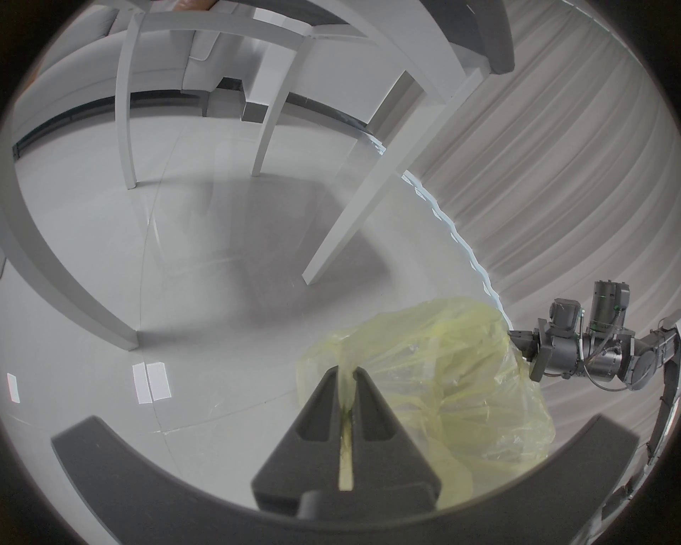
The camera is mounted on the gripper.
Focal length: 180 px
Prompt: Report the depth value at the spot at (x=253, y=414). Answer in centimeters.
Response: 21.0 cm

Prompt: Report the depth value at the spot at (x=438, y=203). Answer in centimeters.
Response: 122.4 cm

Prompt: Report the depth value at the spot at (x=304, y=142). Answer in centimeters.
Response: 76.0 cm

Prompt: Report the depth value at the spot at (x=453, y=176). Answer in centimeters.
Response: 111.2 cm

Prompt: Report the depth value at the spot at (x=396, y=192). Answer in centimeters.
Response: 97.5 cm

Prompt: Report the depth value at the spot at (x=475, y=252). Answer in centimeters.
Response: 108.7 cm

